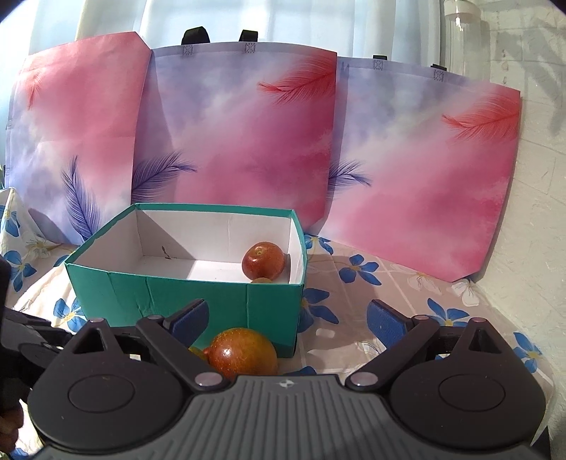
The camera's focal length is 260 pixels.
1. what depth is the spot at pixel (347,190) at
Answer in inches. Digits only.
21.2
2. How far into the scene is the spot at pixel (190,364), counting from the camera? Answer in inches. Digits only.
2.4
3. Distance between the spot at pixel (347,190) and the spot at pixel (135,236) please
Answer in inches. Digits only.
16.8
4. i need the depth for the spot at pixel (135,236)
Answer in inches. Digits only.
16.7
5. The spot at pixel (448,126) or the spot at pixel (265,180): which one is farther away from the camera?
spot at pixel (265,180)
